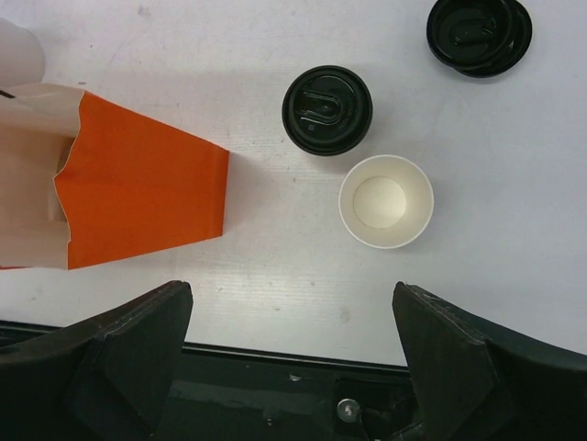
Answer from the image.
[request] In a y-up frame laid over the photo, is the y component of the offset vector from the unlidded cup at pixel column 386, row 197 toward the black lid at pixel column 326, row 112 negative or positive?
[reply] Positive.
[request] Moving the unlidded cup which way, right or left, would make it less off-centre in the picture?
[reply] Left.
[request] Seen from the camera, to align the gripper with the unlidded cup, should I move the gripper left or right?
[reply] Right.
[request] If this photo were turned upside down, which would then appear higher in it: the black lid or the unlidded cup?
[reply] The unlidded cup.
